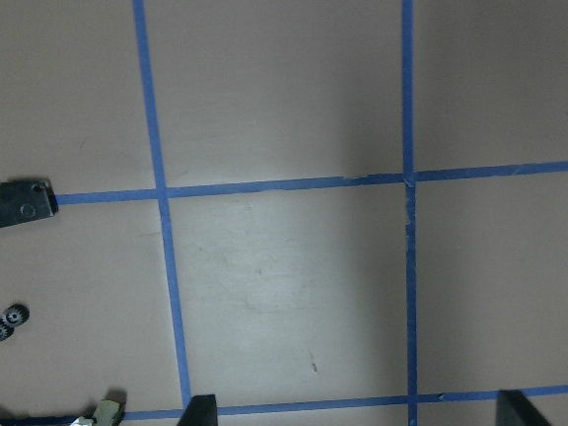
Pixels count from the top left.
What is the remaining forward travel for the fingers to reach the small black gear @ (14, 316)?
Around 29.6 centimetres forward.
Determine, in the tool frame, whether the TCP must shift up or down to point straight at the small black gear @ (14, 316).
You'd move down.
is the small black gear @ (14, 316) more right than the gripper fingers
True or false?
false
